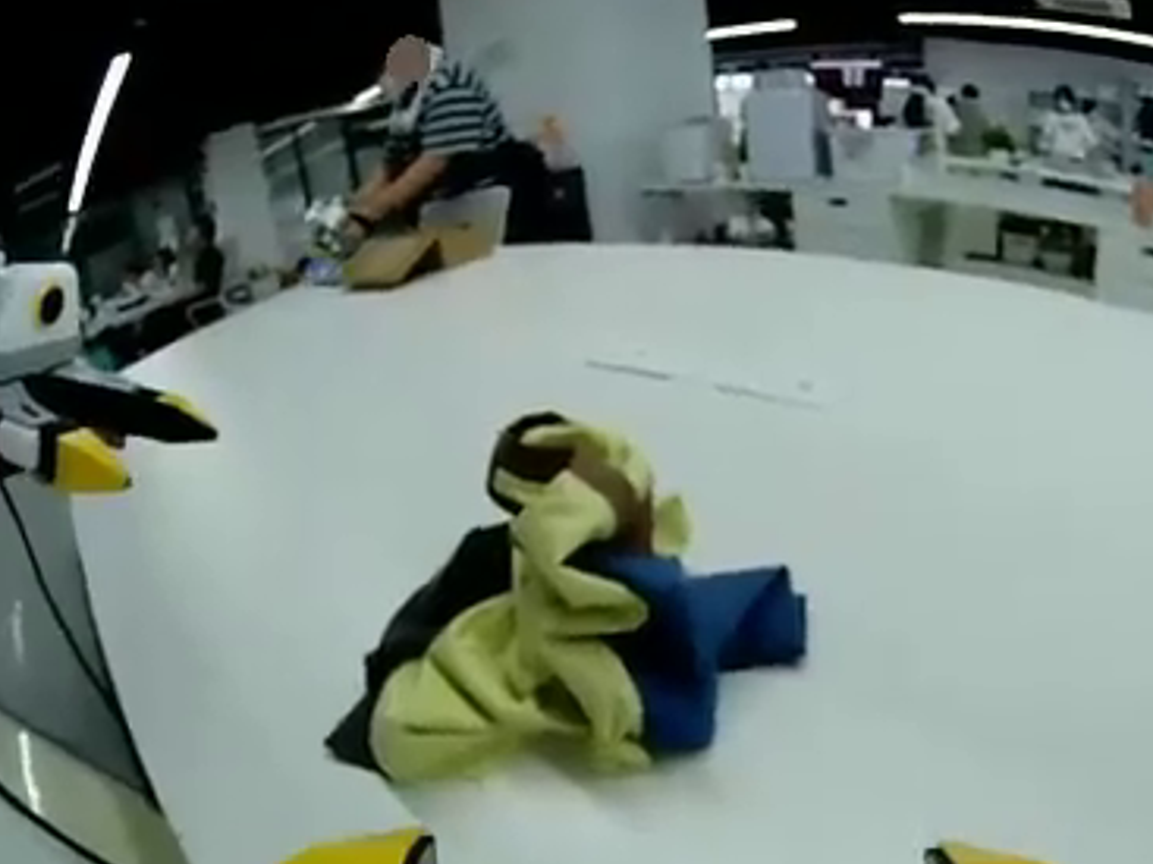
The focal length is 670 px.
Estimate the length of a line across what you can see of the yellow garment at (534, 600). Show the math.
True span ~ 16.3 cm
Edges: (508, 752), (566, 421)
Span in pixels = sqrt((566 - 508)**2 + (752 - 421)**2) = 336 px
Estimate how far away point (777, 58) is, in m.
4.750
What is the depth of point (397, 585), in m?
0.415
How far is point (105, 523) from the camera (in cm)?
56.2
